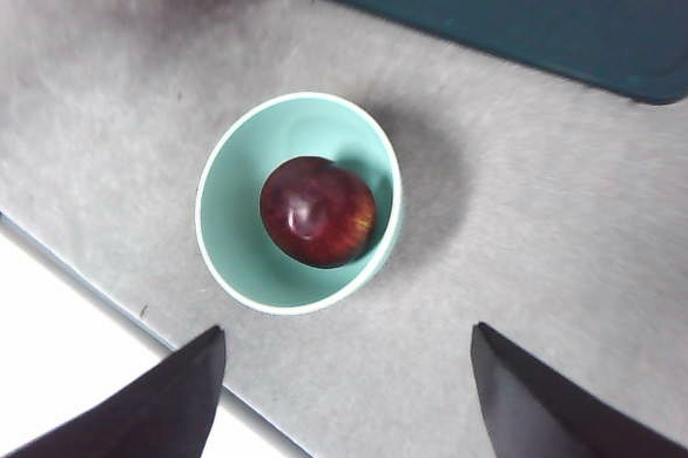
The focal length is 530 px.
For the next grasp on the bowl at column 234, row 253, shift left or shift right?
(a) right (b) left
b
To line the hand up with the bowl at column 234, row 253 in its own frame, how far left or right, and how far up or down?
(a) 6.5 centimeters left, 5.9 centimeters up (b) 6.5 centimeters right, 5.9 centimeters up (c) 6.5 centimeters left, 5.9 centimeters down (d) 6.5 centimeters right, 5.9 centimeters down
c
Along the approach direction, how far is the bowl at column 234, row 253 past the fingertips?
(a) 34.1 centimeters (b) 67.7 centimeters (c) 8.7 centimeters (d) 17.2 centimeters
d
